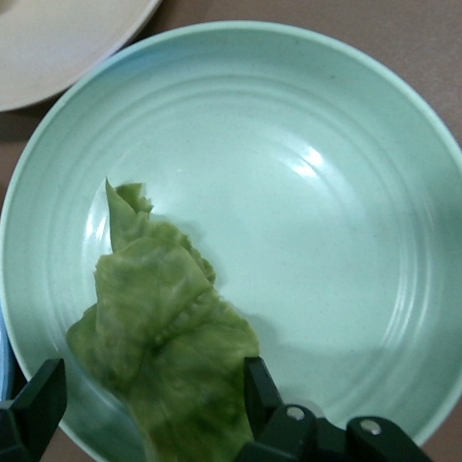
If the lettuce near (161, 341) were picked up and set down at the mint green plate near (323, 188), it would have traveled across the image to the right.
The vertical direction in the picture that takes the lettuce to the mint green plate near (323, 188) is up.
